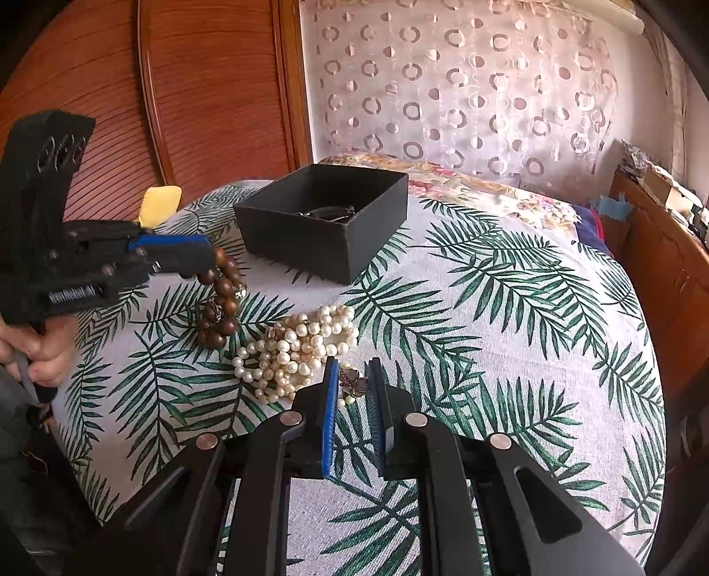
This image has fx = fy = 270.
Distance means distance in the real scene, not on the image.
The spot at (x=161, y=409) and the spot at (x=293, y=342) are 11 centimeters apart.
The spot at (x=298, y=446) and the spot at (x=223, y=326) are 13 centimeters apart.
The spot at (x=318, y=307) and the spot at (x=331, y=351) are 5 centimeters apart.
